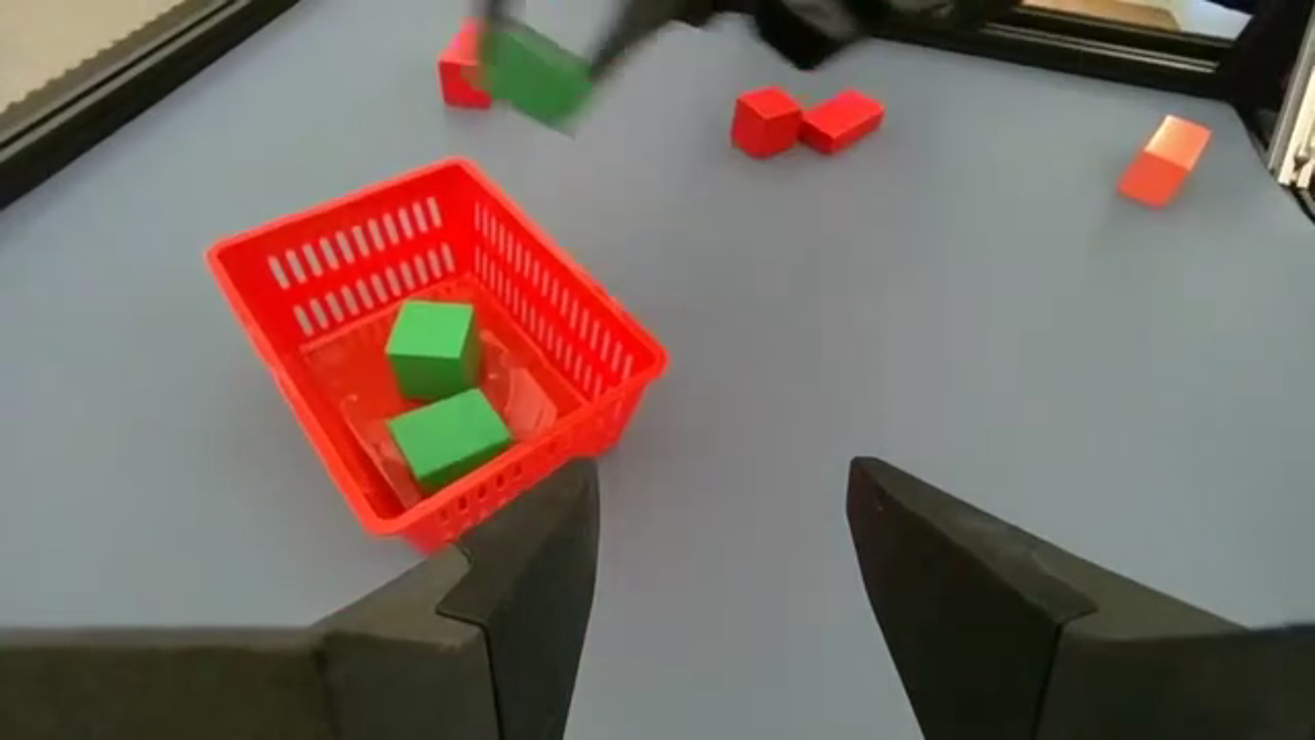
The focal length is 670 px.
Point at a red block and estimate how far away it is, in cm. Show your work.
Location: (769, 114)
Endpoints: (766, 89), (766, 157)
Size in the image = 157 - 89 = 68 px
Physical size ~ 4.1 cm
Distance = focal length * physical size / size in the image = 670 * 4.1 / 68 = 40.4 cm
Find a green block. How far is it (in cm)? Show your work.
Location: (448, 434)
Endpoints: (404, 460), (494, 411)
Size in the image = sqrt((494 - 404)**2 + (460 - 411)**2) = 102 px
Physical size ~ 3.7 cm
Distance = focal length * physical size / size in the image = 670 * 3.7 / 102 = 24.3 cm
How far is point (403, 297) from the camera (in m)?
0.315
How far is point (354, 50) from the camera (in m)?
0.459
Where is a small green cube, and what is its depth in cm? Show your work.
Location: (531, 72)
Endpoints: (517, 107), (552, 42)
Size in the image = sqrt((552 - 517)**2 + (107 - 42)**2) = 74 px
Physical size ~ 1.8 cm
Distance = focal length * physical size / size in the image = 670 * 1.8 / 74 = 16.3 cm
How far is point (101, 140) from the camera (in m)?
0.377
